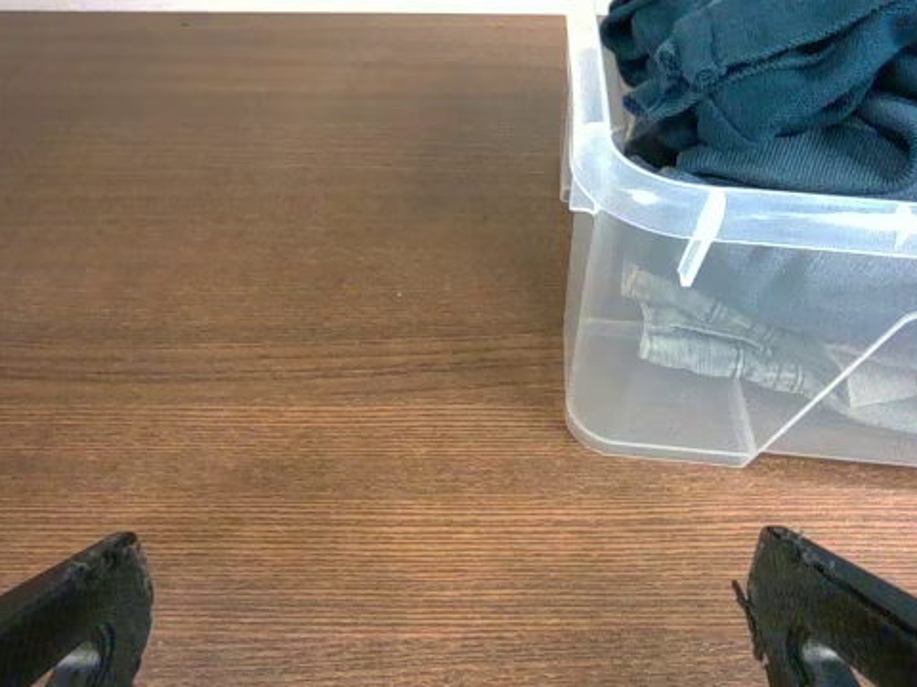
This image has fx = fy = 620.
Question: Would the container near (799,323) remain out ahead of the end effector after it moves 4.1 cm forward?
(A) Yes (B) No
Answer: A

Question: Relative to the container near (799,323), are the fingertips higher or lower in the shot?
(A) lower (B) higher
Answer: A

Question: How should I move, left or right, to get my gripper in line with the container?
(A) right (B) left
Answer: A

